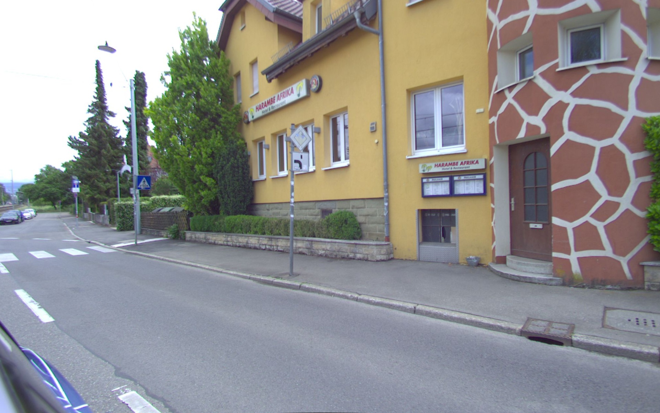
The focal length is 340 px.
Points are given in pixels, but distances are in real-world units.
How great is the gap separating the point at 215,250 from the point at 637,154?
36.4ft

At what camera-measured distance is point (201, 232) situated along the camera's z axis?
14.5 metres

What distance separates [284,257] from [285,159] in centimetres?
427

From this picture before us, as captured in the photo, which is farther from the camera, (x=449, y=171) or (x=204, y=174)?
(x=204, y=174)

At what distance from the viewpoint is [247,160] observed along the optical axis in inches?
536

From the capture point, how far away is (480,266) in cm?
713

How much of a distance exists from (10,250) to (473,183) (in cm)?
1921

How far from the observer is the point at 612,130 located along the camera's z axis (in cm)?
517

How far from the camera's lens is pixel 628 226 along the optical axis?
5173 millimetres

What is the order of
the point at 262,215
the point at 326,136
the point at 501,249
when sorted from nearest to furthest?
the point at 501,249 < the point at 326,136 < the point at 262,215

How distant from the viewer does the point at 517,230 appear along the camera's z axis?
6.78 meters

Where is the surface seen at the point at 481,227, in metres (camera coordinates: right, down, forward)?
(3.30, 0.45, 7.25)

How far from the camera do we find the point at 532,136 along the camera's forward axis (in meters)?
6.27

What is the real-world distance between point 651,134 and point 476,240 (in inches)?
128

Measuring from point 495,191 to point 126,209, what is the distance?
2395 centimetres

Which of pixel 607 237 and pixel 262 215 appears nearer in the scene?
pixel 607 237

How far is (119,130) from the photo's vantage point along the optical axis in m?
34.7

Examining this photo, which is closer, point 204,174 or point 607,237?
point 607,237

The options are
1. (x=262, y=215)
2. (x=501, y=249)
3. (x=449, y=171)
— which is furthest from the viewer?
(x=262, y=215)

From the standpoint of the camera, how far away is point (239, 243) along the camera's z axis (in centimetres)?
1233

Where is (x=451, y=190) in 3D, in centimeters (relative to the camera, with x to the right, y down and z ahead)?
(279, -31, 755)

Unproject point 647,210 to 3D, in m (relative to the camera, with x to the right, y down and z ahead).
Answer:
(4.83, 0.08, 5.14)

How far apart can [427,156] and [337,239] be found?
313 centimetres
